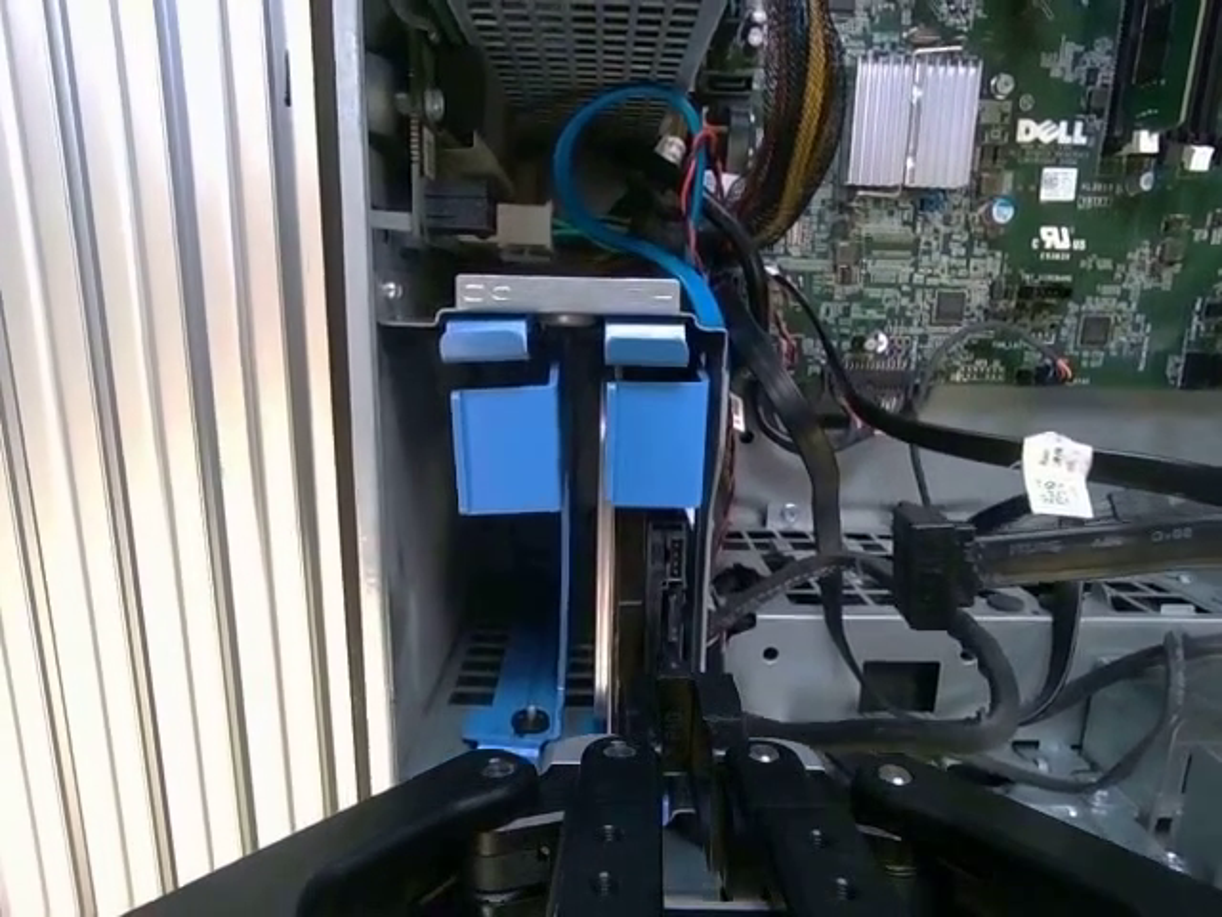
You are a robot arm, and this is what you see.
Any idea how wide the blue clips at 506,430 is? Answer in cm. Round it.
2
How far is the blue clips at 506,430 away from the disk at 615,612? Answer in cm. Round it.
5
